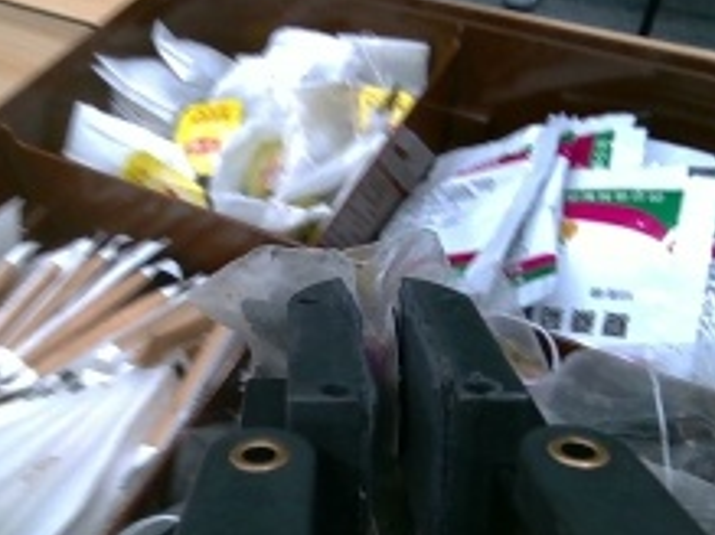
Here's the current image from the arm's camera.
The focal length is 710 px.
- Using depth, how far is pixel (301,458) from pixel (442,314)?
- Around 3.4 cm.
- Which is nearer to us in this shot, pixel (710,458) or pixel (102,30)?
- Should be pixel (710,458).
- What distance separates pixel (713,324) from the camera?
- Its depth is about 21.0 cm.
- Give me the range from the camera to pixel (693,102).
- Close to 26.2 cm.
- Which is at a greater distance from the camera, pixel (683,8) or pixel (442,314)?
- The farther one is pixel (683,8).
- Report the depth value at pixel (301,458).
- I'd say 6.7 cm.
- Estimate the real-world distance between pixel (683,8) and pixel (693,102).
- approx 151.2 cm
